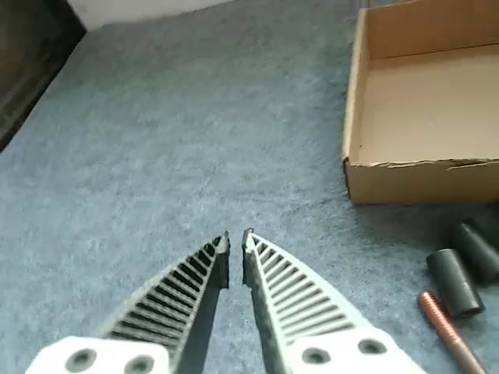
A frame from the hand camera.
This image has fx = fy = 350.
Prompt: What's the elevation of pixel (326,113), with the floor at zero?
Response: approximately 0.0 in

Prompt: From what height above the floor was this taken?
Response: approximately 8.9 in

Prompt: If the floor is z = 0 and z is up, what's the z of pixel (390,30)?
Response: approximately 1.1 in

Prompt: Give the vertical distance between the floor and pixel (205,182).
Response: approximately 0.0 in

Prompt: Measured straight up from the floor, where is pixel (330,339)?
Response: approximately 5.6 in

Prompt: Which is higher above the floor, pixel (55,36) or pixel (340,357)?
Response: pixel (340,357)

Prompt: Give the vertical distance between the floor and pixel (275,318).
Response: approximately 5.4 in

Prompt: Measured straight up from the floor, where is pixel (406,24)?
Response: approximately 1.2 in

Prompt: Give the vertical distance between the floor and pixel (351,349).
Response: approximately 5.6 in

